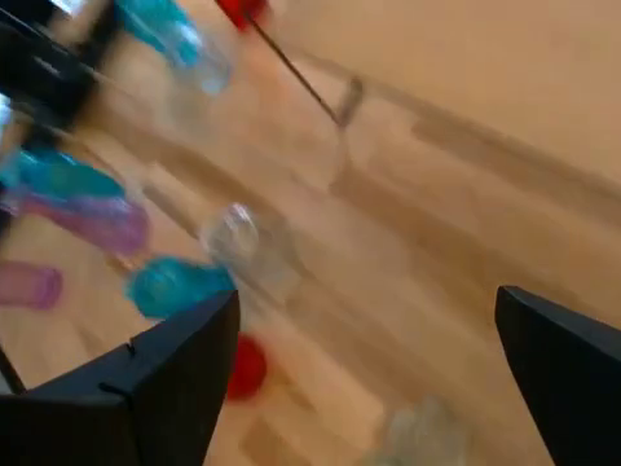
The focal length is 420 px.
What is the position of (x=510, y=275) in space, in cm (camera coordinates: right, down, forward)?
(16.8, 3.5, 34.4)

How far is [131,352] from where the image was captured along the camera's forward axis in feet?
0.231

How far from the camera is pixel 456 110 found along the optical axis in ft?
0.802

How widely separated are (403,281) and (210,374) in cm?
31.7

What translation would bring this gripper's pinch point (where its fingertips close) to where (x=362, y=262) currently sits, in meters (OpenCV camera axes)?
(0.036, 0.010, 0.298)

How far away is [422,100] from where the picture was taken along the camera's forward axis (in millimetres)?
256

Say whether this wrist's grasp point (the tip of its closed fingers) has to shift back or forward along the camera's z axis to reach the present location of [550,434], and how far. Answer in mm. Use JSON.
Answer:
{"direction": "back", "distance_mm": 26}

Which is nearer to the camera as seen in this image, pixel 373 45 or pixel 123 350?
pixel 123 350

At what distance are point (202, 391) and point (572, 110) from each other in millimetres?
228

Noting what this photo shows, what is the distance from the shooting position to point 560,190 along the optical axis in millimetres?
340

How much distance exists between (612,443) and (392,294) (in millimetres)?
322

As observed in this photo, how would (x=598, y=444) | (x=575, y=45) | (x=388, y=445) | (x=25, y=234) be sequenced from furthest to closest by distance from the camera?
(x=25, y=234) > (x=388, y=445) > (x=575, y=45) > (x=598, y=444)

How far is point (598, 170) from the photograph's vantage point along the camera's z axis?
0.204m

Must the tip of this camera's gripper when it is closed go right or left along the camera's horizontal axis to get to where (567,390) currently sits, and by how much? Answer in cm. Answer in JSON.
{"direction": "right", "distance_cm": 3.3}

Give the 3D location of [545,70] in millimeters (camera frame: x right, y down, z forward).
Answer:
(130, -90, 225)

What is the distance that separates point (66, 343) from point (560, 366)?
2.080ft

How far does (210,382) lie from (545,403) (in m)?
0.069

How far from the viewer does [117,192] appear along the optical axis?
57.7 centimetres

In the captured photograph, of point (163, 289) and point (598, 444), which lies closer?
point (598, 444)

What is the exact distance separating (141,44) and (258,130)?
291 millimetres

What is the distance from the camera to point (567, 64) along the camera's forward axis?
0.220m

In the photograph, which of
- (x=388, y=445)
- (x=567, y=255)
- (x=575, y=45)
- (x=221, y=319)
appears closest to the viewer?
(x=221, y=319)

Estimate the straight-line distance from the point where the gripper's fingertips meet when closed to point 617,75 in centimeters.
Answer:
20.0

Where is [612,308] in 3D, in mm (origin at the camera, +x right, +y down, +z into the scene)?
(230, 58, 306)

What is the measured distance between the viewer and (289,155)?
0.475 m

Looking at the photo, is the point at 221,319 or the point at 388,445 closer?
the point at 221,319

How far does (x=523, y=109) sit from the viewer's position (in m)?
0.226
